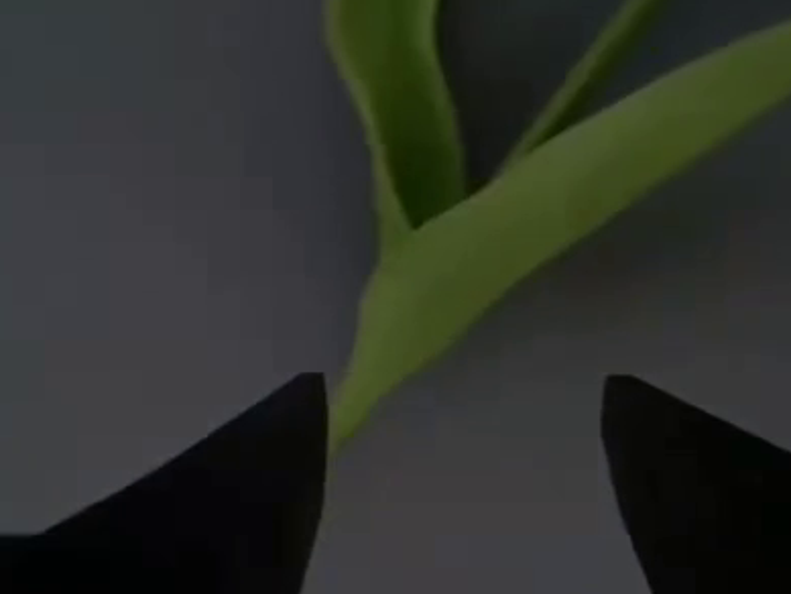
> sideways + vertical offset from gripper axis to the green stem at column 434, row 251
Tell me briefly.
Go 6 mm to the left and 22 mm up.
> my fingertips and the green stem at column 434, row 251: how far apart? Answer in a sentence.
The distance separating the green stem at column 434, row 251 from the fingertips is 25 mm.
